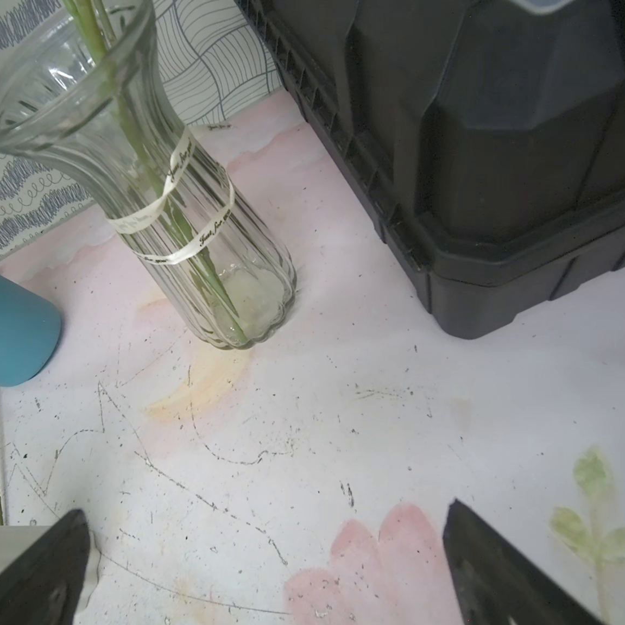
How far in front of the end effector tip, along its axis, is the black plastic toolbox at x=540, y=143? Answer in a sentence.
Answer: The gripper's remaining advance to be level with the black plastic toolbox at x=540, y=143 is 0.068 metres.
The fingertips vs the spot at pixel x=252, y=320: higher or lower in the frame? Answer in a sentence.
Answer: In the frame, the fingertips appear lower than the spot at pixel x=252, y=320.
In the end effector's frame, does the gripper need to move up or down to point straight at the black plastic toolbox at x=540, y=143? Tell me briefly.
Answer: The gripper should go up.
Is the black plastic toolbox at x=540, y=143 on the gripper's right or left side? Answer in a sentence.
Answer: Relative to my fingers, the black plastic toolbox at x=540, y=143 is on my right.
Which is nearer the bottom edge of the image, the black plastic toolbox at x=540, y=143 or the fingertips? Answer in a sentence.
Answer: The fingertips are closer to the bottom edge than the black plastic toolbox at x=540, y=143.
